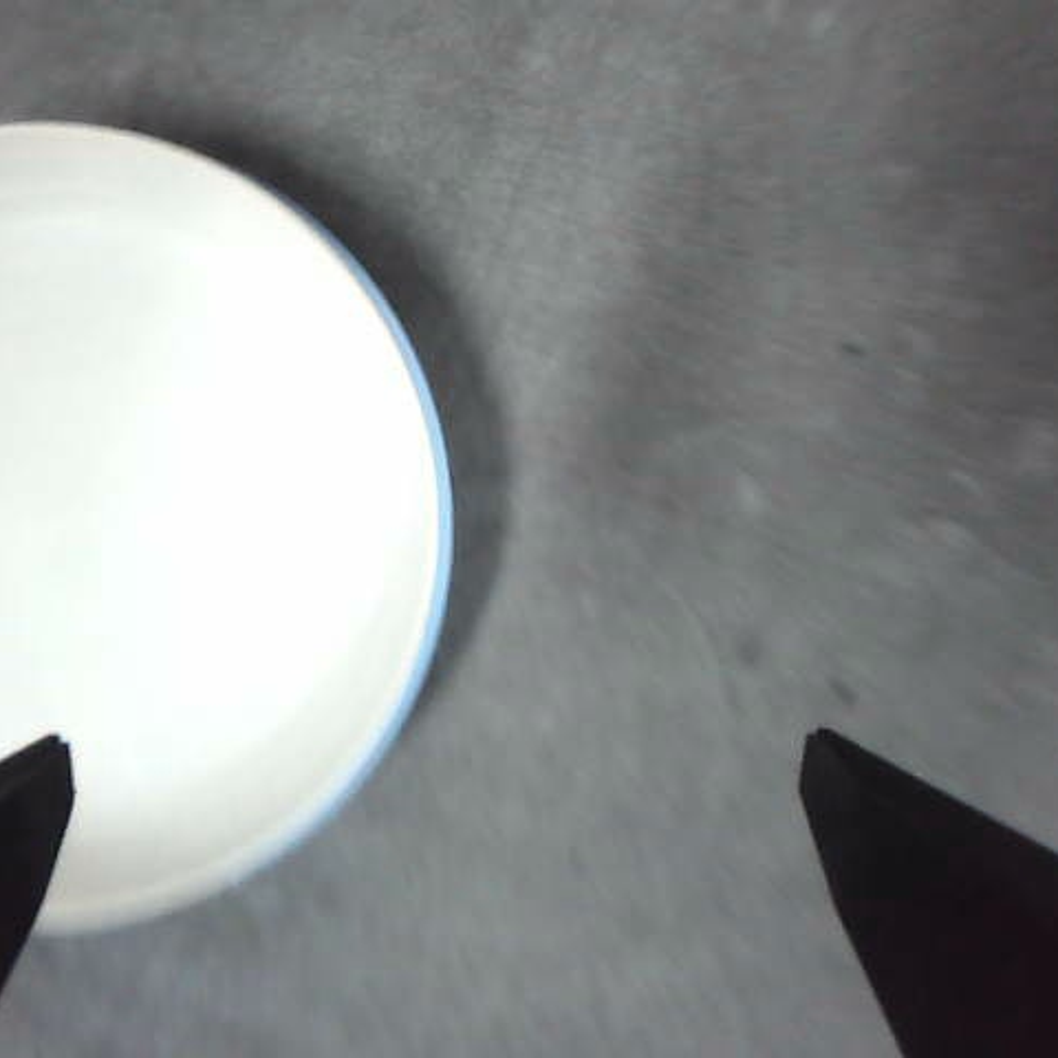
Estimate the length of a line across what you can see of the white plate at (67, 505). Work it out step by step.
True span ≈ 19.8 cm
Edges: (83, 126), (83, 929)
Span in pixels = 929 - 126 = 803 px
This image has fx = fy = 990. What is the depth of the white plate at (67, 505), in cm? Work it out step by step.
Depth = focal length × true span / span in pixels = 990 × 19.8 / 803 = 24.4 cm
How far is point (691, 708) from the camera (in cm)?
25.5
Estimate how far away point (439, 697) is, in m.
0.266
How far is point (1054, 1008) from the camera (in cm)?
7.9
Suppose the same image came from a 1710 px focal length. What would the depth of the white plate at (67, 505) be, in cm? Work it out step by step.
Depth = focal length × true span / span in pixels = 1710 × 19.8 / 803 = 42.2 cm
